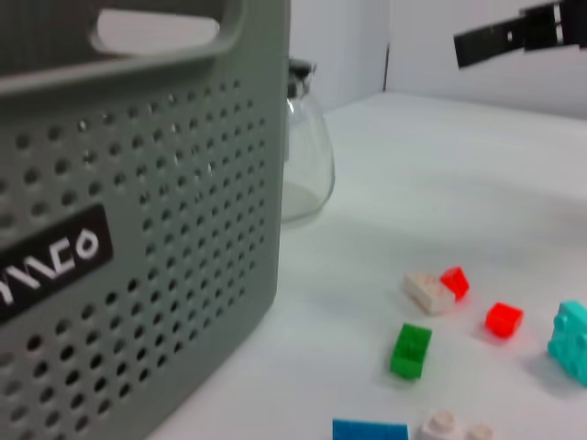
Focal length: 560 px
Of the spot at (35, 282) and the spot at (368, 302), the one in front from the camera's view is the spot at (35, 282).
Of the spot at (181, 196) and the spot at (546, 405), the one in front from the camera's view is the spot at (181, 196).
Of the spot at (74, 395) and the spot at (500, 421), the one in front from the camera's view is the spot at (74, 395).
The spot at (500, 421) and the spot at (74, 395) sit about 186 mm from each other.
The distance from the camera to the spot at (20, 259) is 163 mm.
